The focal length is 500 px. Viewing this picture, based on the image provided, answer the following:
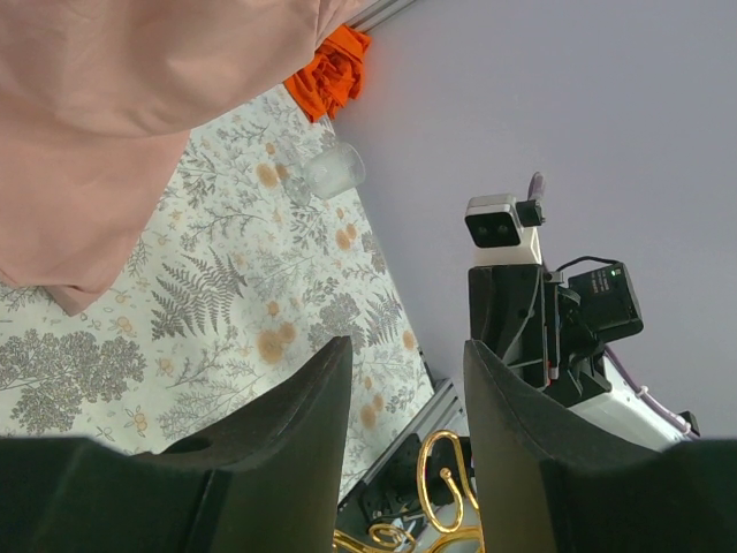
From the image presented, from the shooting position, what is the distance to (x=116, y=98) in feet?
1.376

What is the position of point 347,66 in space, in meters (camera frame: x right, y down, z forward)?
(-0.039, -0.404, 0.960)

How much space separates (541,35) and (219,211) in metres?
0.620

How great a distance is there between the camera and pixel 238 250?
2.220 ft

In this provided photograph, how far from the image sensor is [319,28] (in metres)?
0.406

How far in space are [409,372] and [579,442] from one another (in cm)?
88.7

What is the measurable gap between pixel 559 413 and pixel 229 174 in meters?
0.681

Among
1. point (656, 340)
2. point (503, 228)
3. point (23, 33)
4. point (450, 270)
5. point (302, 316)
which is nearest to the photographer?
point (23, 33)

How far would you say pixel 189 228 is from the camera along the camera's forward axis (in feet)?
2.042

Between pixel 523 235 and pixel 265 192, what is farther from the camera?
pixel 265 192

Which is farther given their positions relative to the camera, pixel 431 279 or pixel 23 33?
pixel 431 279

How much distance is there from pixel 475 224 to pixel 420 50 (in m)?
0.659

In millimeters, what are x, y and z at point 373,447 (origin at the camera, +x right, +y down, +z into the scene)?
(10, 271, 782)

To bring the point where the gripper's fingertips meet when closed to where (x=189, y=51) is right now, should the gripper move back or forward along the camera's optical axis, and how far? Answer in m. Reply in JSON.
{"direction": "forward", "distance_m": 0.234}

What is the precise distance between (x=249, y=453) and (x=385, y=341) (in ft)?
2.767

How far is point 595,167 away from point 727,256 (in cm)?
26.3

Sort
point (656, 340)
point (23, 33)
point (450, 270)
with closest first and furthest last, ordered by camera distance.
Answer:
point (23, 33), point (656, 340), point (450, 270)

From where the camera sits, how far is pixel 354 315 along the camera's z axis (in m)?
0.851

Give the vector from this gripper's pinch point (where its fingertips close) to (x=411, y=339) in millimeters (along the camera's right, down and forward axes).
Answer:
(76, 105, 838)

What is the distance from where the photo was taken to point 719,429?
829 millimetres

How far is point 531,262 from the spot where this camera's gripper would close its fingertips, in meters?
0.284

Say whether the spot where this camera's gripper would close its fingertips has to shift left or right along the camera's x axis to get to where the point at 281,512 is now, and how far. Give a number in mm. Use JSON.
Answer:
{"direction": "left", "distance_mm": 24}

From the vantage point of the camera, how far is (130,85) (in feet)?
1.344

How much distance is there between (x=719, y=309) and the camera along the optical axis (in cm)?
78.8

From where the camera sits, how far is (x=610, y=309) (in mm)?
431

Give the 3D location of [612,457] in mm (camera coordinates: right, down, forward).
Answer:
(19, 15, 37)

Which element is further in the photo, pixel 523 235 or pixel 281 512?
pixel 523 235
